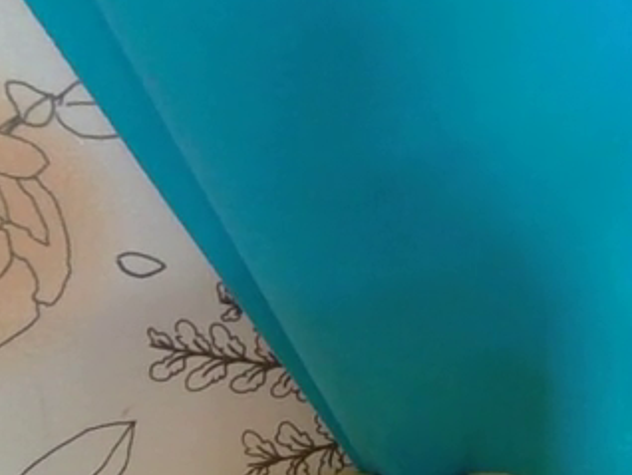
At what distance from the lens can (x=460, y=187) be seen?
7.9cm

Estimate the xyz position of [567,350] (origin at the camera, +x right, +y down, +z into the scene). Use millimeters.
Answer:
(29, 13, 85)

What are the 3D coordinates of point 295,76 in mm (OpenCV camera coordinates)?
(-2, -16, 75)

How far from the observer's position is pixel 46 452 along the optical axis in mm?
89

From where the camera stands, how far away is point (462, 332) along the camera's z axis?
0.084m

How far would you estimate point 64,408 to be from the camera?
0.088 m

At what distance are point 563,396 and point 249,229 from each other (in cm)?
4.1

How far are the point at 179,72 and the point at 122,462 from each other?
0.044 metres

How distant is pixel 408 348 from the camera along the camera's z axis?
0.277ft

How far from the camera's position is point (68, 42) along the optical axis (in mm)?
76

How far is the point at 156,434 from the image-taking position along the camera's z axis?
0.089 m

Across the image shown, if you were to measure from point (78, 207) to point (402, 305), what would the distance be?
0.035 meters

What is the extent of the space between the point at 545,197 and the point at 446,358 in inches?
0.82

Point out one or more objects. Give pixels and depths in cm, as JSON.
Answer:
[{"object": "paper", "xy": [398, 102], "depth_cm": 7.7}]

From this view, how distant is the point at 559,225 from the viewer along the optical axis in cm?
8.1
